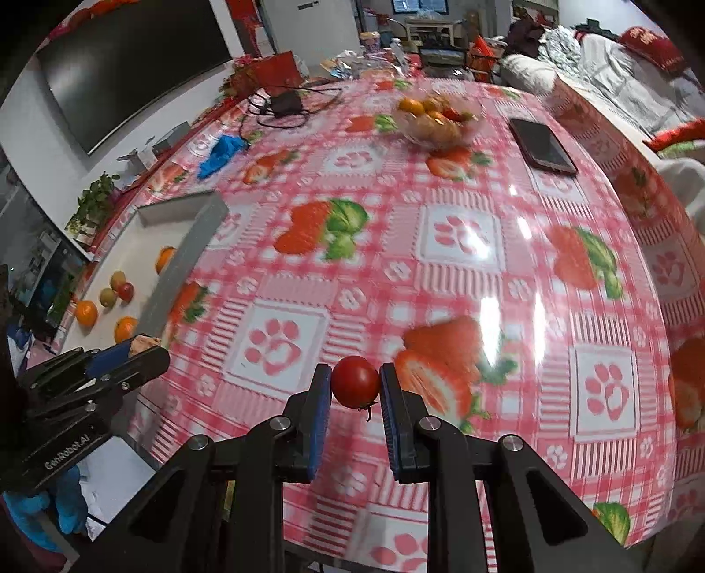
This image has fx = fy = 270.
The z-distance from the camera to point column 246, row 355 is 0.191 m.
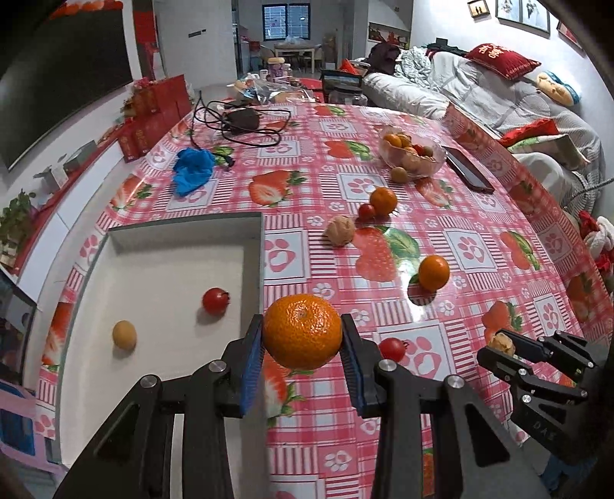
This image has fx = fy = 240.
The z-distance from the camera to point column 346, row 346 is 0.096 m.
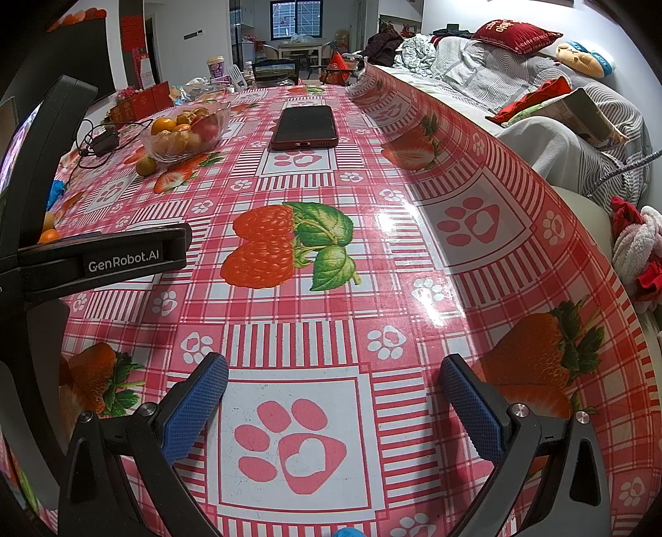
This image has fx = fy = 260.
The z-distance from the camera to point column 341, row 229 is 0.168 m.
